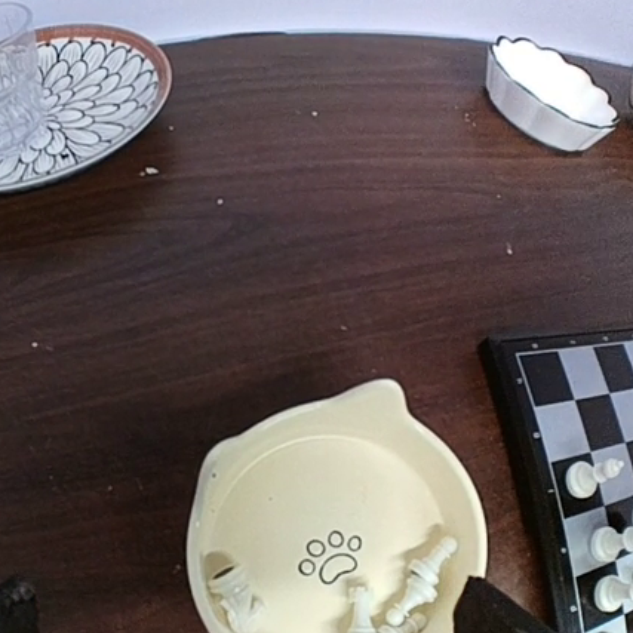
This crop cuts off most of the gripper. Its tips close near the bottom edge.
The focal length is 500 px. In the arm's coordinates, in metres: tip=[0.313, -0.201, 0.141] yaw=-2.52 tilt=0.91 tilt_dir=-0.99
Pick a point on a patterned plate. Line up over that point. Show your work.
Patterned plate: pixel (105, 76)
Spot straight below the gripper: (231, 605)
Error right in the image: about -0.110 m
Error up in the image: about 0.362 m
Image right, in the arm's axes = (cos(yaw), sin(yaw)) = (cos(-2.52), sin(-2.52)) = (-0.813, -0.582)
Image up, in the arm's axes = (-sin(yaw), cos(yaw)) = (0.582, -0.813)
Move = error right * image right + error up * image up = -0.110 * (-0.813, -0.582) + 0.362 * (0.582, -0.813) = (0.300, -0.230) m
New position = tip + move = (0.313, -0.201) + (0.300, -0.230) = (0.613, -0.431) m
Distance to move = sqrt(0.300^2 + (-0.230)^2) = 0.378 m
Lined up before moving (within 0.02 m)? 0.378 >= 0.02, so no
